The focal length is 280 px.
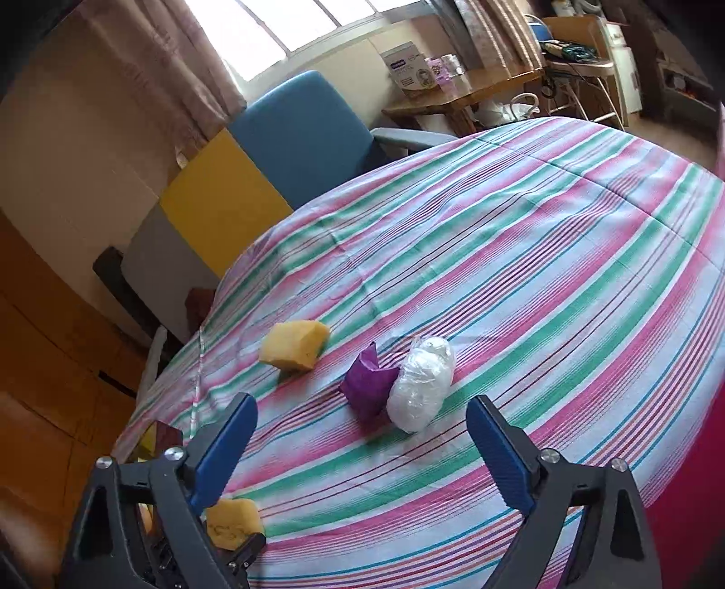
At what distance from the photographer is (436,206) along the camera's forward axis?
36.6 centimetres

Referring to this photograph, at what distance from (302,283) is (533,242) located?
32.7cm

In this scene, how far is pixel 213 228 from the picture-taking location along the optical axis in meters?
0.870

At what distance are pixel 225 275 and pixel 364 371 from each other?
1.599ft

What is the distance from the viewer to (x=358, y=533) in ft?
0.557

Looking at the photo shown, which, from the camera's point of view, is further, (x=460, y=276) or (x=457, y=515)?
(x=460, y=276)

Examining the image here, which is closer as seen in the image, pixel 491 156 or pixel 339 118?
pixel 491 156

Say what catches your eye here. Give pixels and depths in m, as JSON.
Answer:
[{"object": "purple packet", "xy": [367, 385], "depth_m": 0.224}, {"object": "wooden side table", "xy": [476, 91], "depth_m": 0.585}]

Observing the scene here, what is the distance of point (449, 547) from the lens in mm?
132

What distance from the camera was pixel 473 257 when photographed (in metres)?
0.278

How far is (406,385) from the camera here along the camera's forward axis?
0.197 meters

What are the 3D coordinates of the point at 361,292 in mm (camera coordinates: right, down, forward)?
(2, -29, 340)

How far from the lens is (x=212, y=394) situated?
1.263ft

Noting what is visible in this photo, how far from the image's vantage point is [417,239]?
33.6 cm

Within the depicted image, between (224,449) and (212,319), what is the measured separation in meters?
0.505

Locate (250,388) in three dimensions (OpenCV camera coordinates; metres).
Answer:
(-0.150, 0.098, 0.350)

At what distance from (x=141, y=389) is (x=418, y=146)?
117.0 cm

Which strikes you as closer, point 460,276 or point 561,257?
point 561,257
